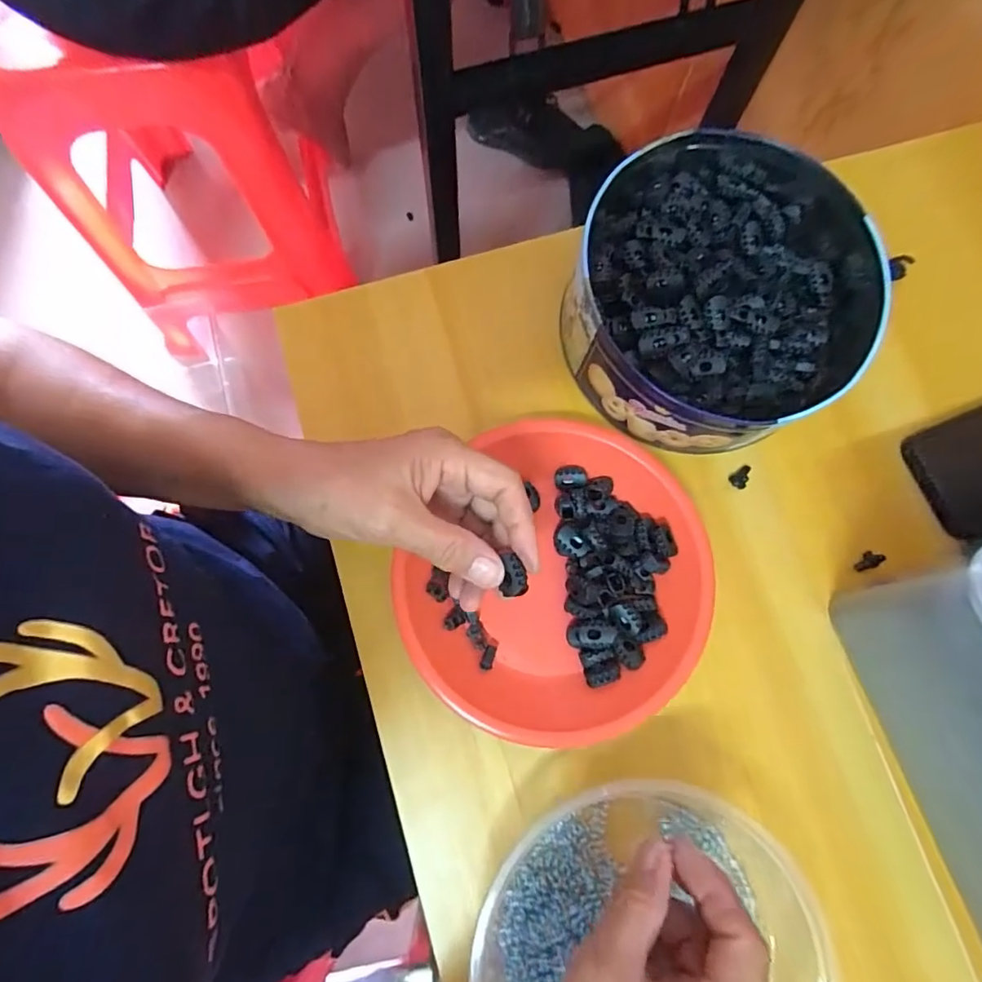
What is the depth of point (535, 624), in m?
0.33
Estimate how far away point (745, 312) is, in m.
0.33
